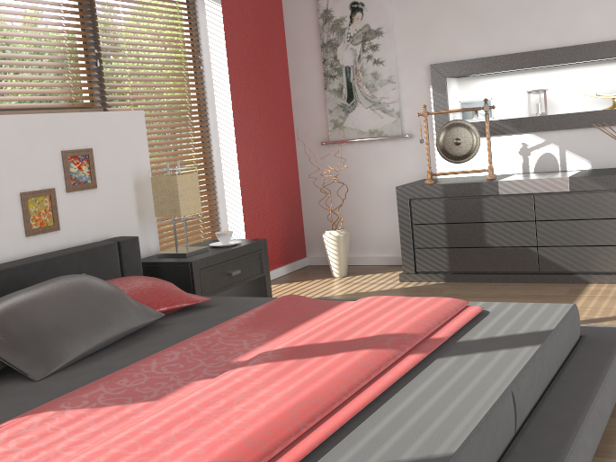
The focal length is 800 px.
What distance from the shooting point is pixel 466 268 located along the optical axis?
4.87 m

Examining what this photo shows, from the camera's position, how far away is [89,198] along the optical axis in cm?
393

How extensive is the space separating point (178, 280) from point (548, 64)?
2.69 m

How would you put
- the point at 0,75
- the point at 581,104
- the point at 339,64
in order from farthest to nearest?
the point at 339,64 → the point at 581,104 → the point at 0,75

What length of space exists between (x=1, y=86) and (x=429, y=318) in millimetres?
2408

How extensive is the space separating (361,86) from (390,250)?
1179mm

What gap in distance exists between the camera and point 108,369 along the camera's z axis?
100 inches

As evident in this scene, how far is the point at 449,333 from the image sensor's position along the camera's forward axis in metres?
2.52

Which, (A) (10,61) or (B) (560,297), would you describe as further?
(B) (560,297)

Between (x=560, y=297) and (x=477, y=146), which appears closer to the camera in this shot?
(x=560, y=297)

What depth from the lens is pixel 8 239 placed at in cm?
349

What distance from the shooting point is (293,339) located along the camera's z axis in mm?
2512

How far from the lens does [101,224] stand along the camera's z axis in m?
3.99

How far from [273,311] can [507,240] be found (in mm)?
2185

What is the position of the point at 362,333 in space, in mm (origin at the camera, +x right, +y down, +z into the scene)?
(171, 319, 2503)

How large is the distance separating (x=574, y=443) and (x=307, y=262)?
410cm

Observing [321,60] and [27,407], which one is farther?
[321,60]

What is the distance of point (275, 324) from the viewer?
2825mm

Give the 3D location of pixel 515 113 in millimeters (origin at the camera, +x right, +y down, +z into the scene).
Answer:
(1403, -793, 5377)

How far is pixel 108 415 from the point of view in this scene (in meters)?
2.03

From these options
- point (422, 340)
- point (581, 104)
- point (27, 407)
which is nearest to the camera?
point (27, 407)

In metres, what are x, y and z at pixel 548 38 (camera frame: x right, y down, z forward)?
(1.50, -1.21, 4.96)

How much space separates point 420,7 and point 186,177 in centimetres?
220
